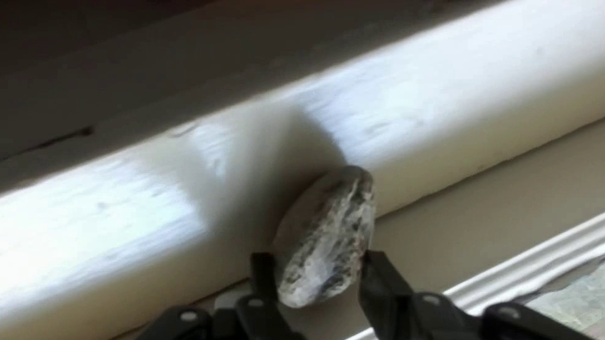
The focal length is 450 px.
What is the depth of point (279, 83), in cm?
14.5
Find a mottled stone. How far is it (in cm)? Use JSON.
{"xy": [324, 232], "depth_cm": 15.0}
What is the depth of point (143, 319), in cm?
19.1
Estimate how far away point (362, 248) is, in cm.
16.1
